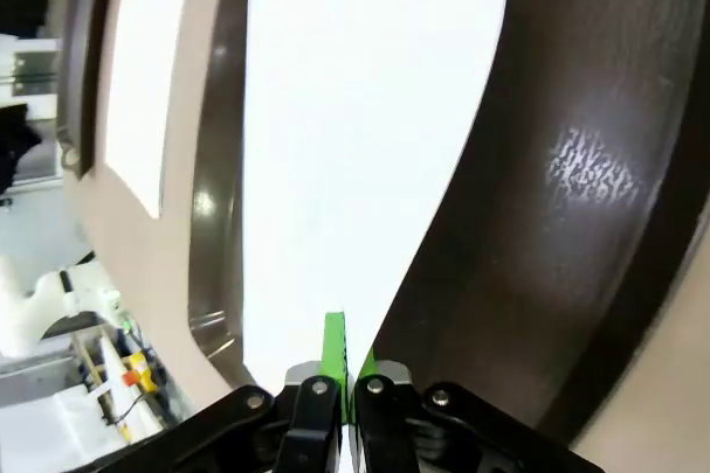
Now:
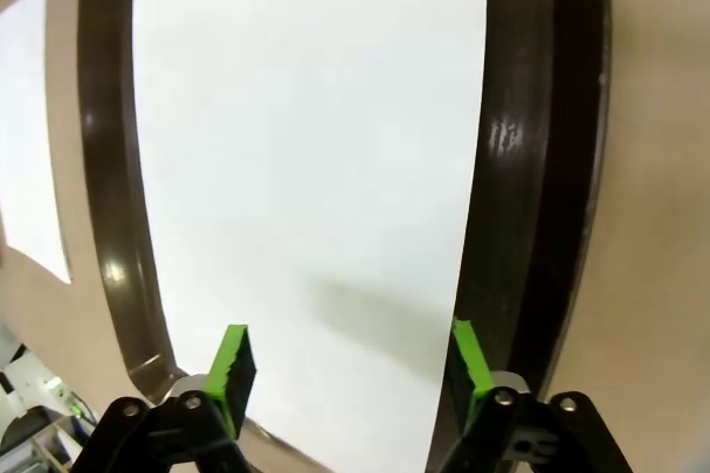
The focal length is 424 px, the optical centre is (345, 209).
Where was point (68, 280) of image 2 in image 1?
[156, 215]
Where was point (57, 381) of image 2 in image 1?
[116, 294]
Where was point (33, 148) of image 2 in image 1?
[153, 83]
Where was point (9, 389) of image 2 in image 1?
[69, 289]
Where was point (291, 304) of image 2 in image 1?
[361, 311]
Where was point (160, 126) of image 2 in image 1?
[283, 107]
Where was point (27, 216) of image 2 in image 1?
[132, 143]
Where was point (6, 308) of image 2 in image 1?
[88, 217]
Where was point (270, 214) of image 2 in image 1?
[366, 224]
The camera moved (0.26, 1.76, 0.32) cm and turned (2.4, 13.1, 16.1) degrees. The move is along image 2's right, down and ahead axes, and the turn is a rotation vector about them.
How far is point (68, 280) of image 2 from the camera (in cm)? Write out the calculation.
Same point in image 1: (156, 215)
Lens distortion: too large to triangulate
Depth by eye ≈ 36.8 cm
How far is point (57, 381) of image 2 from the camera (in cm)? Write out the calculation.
Same point in image 1: (116, 294)
Lens distortion: too large to triangulate
Depth by eye ≈ 72.7 cm
